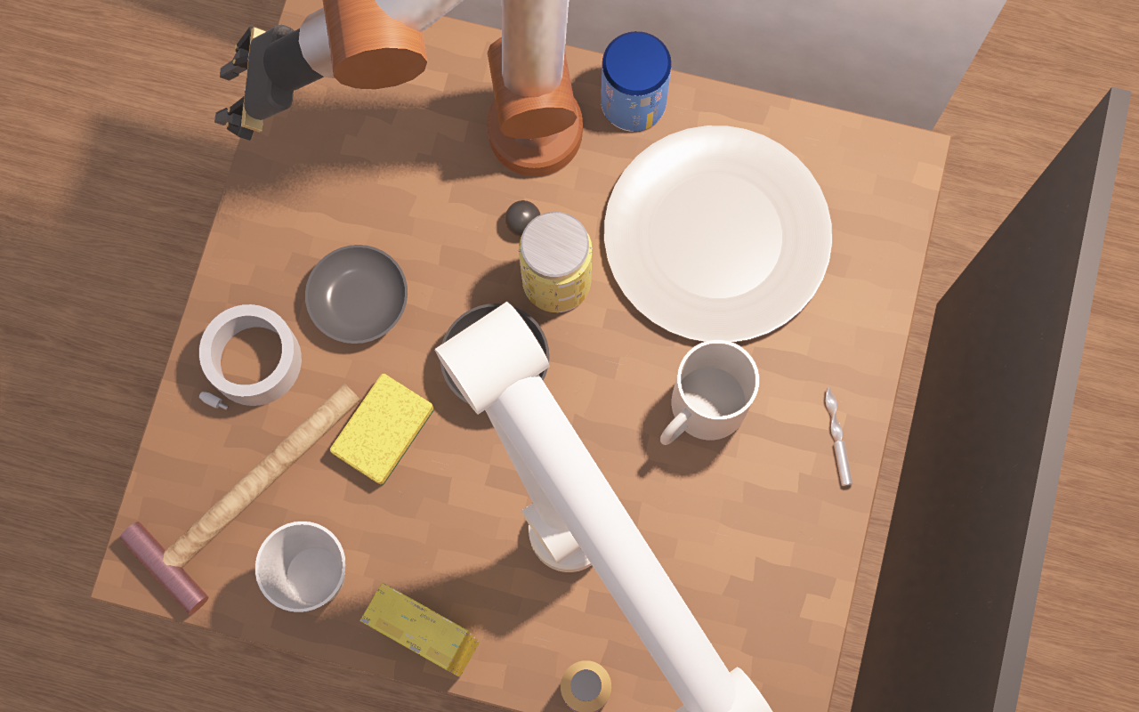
[INFO] sensor-to-plate @ column 718, row 233 distance: 1.7 meters
[INFO] farther from lens, the jar @ column 555, row 262 or the point at column 329, row 44: The jar @ column 555, row 262
[INFO] viewer distance to the hammer @ column 230, row 505: 1.7 meters
[INFO] distance camera to the point at column 432, row 382: 1.7 meters
[INFO] point-to-point distance the jar @ column 555, row 262–the plate @ column 718, row 233: 0.2 meters
[INFO] deeper of the point at column 17, row 561 and the point at column 787, row 159: The point at column 17, row 561
